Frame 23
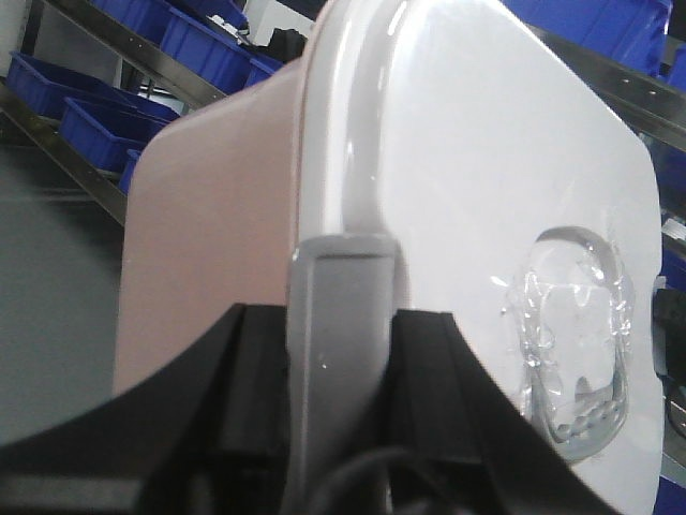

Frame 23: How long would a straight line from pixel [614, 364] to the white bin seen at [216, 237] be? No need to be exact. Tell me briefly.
About 190 mm apart.
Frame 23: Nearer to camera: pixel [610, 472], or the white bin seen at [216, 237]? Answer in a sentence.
The white bin seen at [216, 237] is nearer the lens.
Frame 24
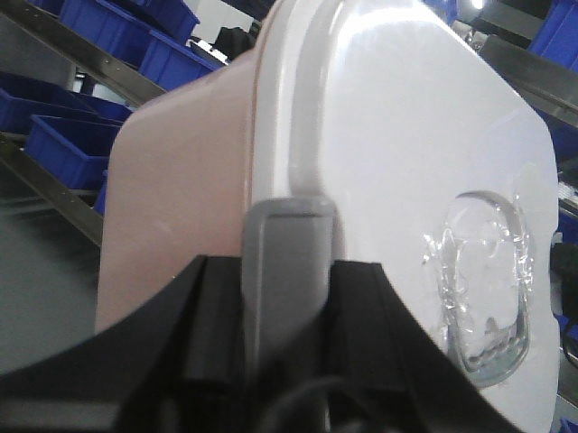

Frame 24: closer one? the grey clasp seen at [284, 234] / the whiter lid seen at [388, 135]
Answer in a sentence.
That's the grey clasp.
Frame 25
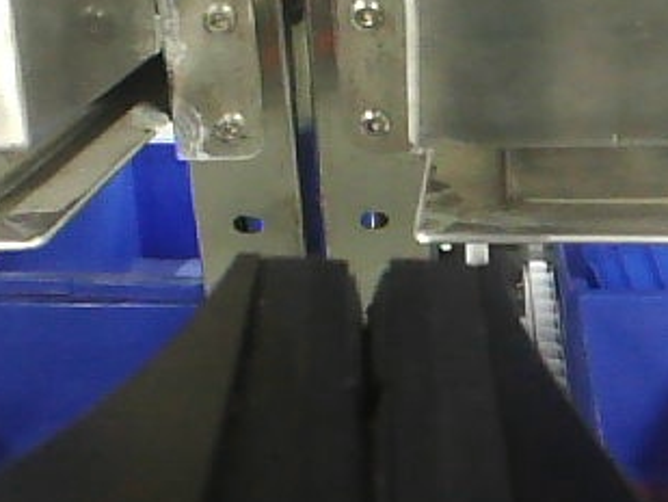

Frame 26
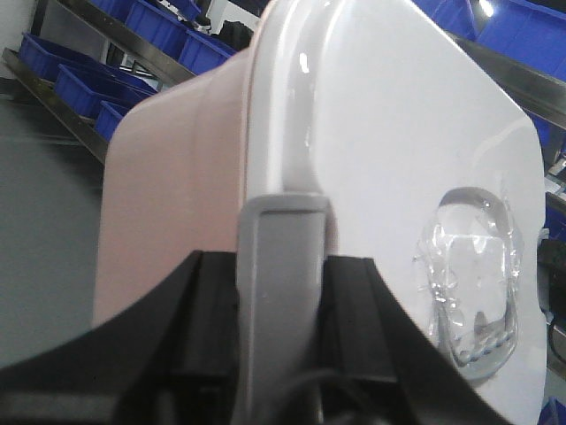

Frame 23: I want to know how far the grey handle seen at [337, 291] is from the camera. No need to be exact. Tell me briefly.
Somewhere near 102 mm.
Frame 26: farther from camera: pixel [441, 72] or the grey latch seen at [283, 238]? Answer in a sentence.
Pixel [441, 72] is further away.
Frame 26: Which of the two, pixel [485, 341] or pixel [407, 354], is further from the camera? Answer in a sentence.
Pixel [485, 341], it's more distant.
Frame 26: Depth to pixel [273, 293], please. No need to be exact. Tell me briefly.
100 mm.
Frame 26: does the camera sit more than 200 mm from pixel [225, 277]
no
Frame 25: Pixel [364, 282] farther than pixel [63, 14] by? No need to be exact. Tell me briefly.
139 mm behind.
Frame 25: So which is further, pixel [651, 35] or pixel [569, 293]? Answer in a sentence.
Pixel [569, 293] is the more distant one.
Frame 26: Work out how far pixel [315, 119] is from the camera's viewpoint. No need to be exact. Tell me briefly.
123 mm from the camera.
